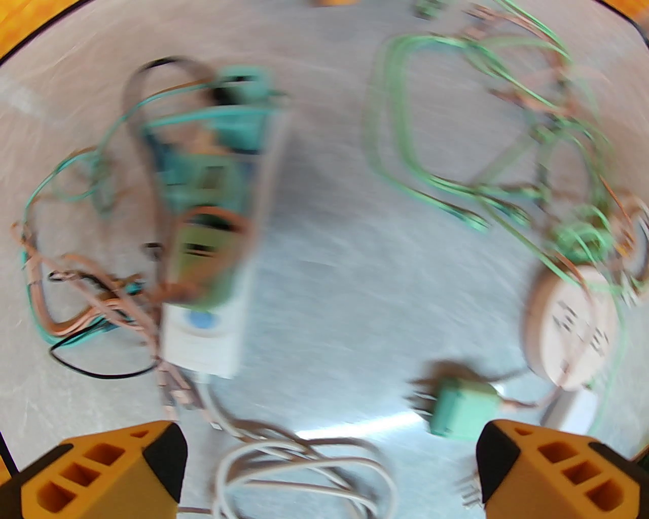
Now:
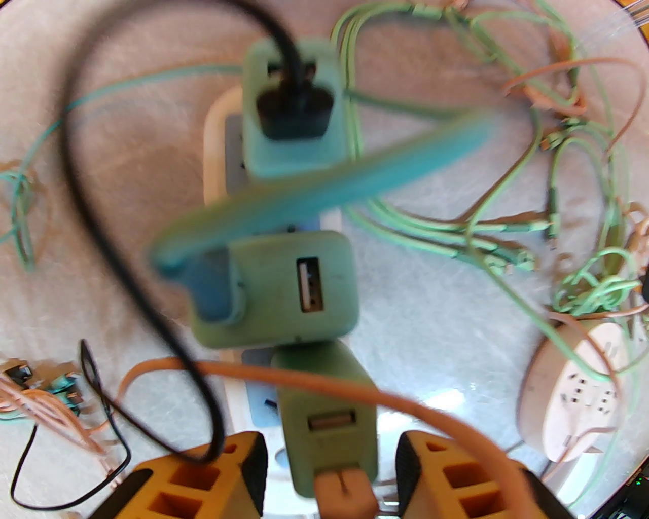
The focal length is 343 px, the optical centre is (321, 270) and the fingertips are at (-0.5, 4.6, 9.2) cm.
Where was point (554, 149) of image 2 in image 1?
[545, 140]
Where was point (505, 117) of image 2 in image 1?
[504, 116]
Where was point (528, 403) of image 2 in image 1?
[529, 328]
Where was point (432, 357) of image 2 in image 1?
[453, 276]
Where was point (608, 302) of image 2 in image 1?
[590, 253]
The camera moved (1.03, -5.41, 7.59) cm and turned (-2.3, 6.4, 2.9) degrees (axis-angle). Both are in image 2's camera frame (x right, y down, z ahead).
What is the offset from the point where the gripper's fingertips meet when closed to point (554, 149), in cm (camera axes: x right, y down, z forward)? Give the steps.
In image 1: (545, 140)
Lens distortion: too large to triangulate
Estimated depth: about 17.5 cm
Right of the camera: about 15.7 cm
Down from the camera: about -8.2 cm
Offset = (right, down, depth) - fingertips = (15.7, -8.2, 17.5) - (-0.5, 4.6, 9.2) = (16.2, -12.8, 8.3) cm
Between the fingers? no
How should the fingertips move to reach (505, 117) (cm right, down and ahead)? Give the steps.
In image 1: (504, 116)
Lens distortion: too large to triangulate
Estimated depth: about 16.8 cm
Right of the camera: about 11.3 cm
Down from the camera: about -9.4 cm
Offset = (right, down, depth) - fingertips = (11.3, -9.4, 16.8) - (-0.5, 4.6, 9.2) = (11.8, -14.0, 7.6) cm
Between the fingers? no
